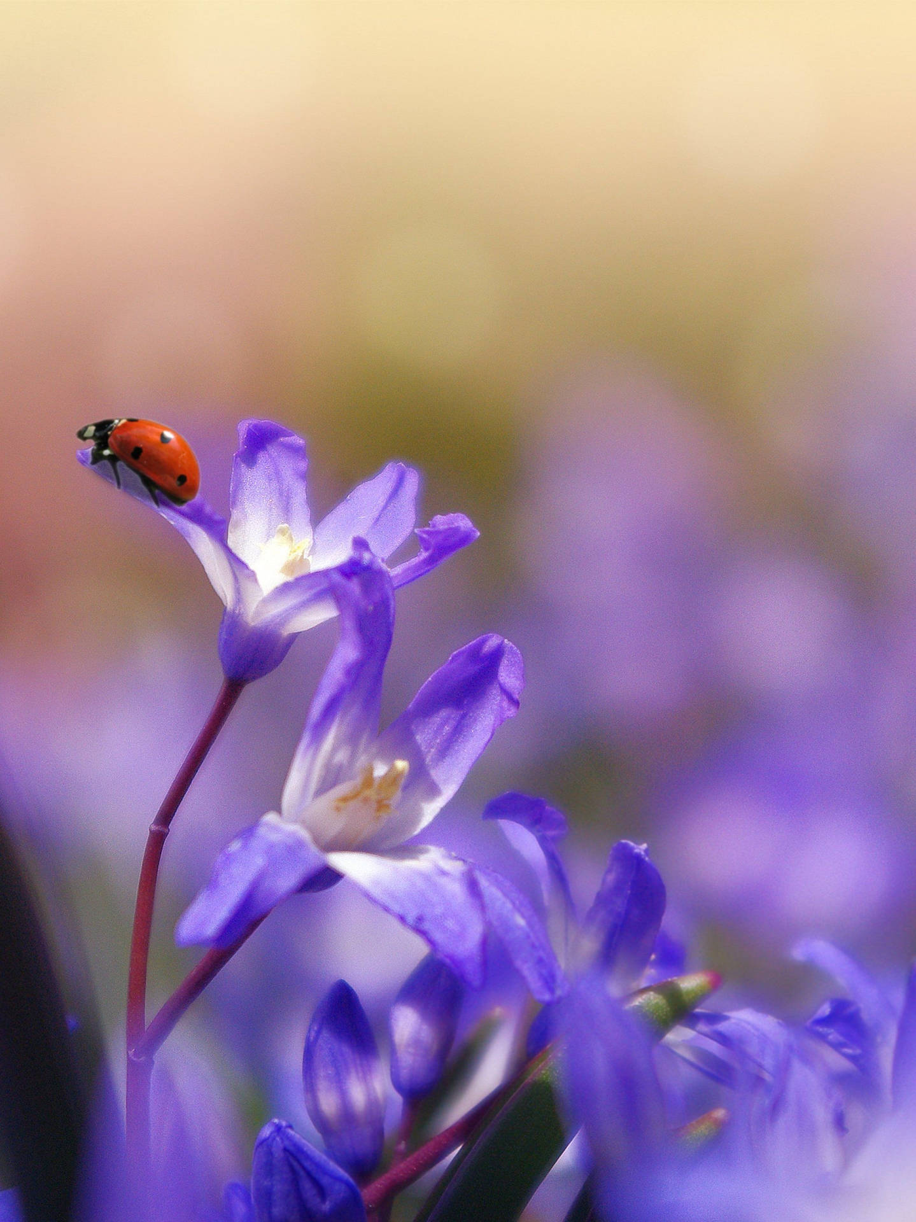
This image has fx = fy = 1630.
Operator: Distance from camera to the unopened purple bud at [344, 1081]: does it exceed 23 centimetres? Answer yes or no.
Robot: No
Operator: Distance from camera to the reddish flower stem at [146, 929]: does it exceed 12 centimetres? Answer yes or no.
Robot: No
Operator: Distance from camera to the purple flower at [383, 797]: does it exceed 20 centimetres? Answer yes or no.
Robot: No
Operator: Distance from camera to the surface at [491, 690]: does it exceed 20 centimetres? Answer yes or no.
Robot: No
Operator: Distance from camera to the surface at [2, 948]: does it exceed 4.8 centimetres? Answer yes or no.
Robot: Yes
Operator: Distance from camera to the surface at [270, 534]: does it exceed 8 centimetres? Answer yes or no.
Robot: Yes
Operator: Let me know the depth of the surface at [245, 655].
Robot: 10.4 centimetres
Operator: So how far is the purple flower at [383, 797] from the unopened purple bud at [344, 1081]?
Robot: 1.7 centimetres
